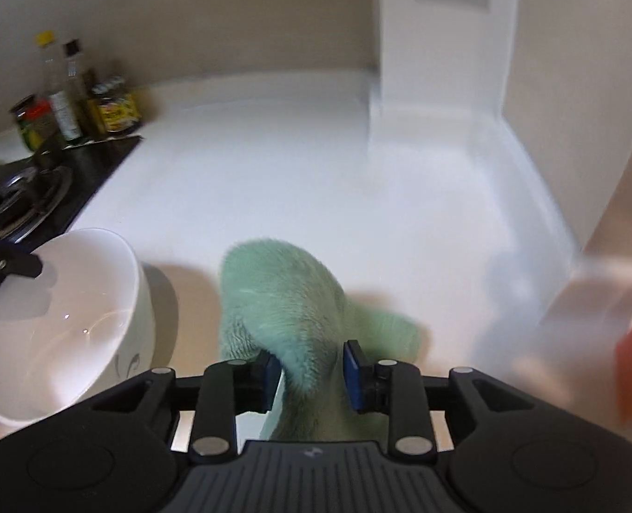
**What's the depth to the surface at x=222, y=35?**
460 millimeters

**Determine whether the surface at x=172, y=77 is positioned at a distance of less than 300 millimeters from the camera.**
No

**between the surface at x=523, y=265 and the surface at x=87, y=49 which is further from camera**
The surface at x=87, y=49

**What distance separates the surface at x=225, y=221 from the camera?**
335 millimeters

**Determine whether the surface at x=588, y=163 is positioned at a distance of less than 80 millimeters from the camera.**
No

